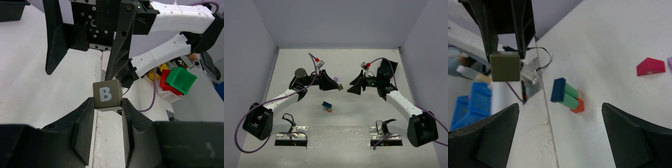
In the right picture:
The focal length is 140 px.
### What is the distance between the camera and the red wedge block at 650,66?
29.8 cm

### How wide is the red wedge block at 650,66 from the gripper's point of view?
3.7 cm

